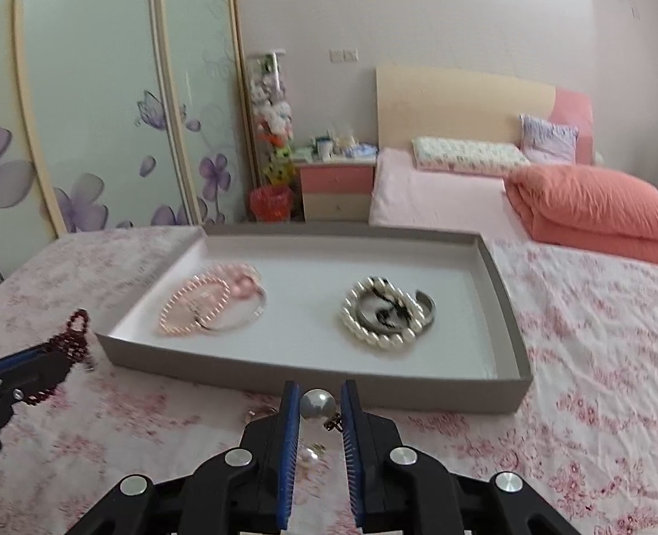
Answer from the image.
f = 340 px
Between the grey pearl earring at (317, 404) and the surface at (96, 241), which is nearer the lens? Tell me briefly. That's the grey pearl earring at (317, 404).
How much distance separates the camera from the surface at (231, 157)? Round it. Tell me briefly. Roughly 207 cm.
Need the farther of the surface at (564, 121) and the surface at (340, 313) from the camera. Tell me briefly. That would be the surface at (564, 121).
the depth at the surface at (129, 105)? Round it. Tell me briefly. Close to 115 cm.
Is the distance from the camera to the surface at (398, 378) greater than the distance to the surface at (171, 129)? No
